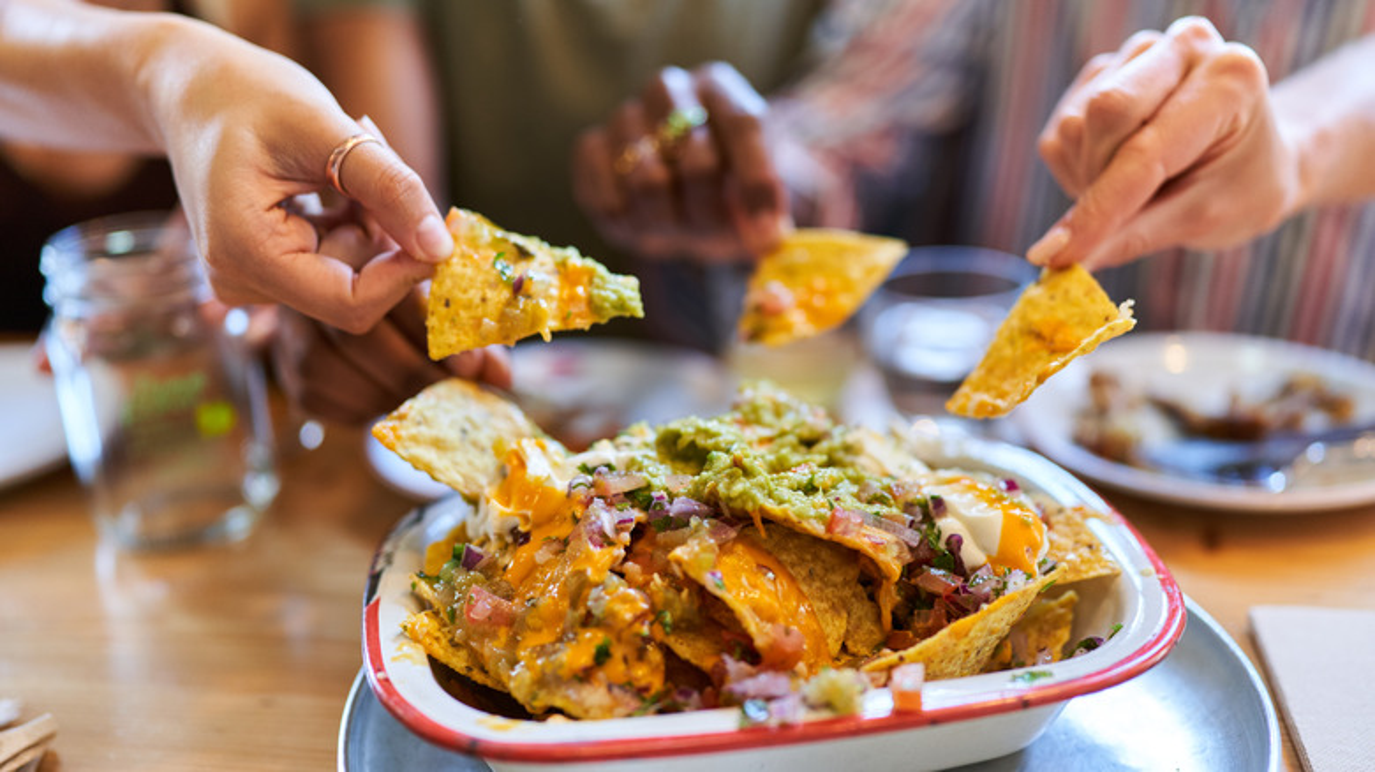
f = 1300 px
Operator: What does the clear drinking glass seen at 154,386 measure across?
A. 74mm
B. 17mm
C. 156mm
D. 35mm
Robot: A
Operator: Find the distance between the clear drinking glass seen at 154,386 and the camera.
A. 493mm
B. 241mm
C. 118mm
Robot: A
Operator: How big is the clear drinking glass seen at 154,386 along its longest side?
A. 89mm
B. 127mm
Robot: B
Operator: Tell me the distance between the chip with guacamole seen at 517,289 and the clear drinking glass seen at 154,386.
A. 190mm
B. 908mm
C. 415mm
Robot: A
